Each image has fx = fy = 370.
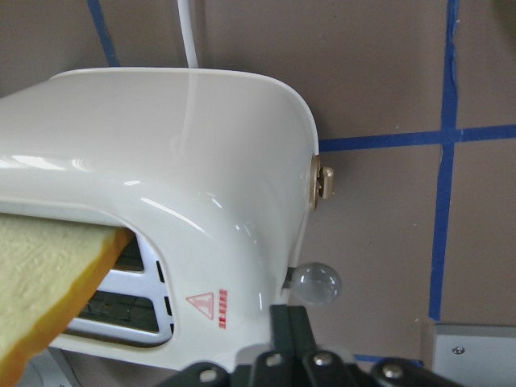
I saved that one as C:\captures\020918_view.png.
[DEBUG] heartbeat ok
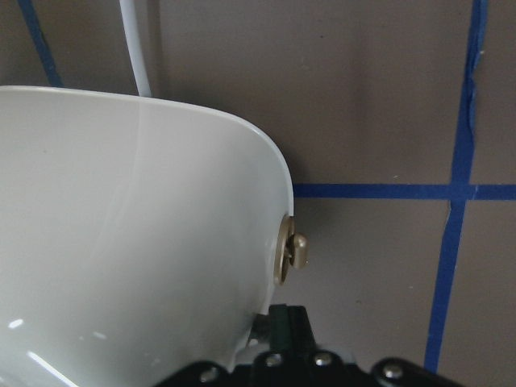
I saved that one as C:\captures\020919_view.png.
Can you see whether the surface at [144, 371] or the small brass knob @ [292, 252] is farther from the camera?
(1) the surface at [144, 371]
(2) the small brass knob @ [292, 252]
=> 2
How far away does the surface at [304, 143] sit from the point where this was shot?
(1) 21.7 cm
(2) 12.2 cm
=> 1
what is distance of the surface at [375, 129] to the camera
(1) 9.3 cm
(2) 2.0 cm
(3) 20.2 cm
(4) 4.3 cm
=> 3
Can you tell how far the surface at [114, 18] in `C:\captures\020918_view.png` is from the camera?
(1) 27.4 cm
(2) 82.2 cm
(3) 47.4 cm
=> 1
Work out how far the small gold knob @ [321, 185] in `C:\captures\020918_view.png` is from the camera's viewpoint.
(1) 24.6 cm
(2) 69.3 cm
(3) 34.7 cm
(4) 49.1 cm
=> 1
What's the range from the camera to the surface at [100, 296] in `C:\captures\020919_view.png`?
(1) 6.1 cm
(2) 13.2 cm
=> 2
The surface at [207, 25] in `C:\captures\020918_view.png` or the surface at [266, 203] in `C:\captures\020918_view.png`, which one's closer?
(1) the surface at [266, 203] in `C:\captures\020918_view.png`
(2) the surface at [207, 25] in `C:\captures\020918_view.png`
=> 1
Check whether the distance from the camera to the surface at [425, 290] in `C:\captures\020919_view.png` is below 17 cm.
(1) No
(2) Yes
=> 1
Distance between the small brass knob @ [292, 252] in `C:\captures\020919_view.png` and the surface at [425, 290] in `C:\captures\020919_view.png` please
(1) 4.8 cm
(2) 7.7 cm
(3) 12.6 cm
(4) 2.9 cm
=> 3
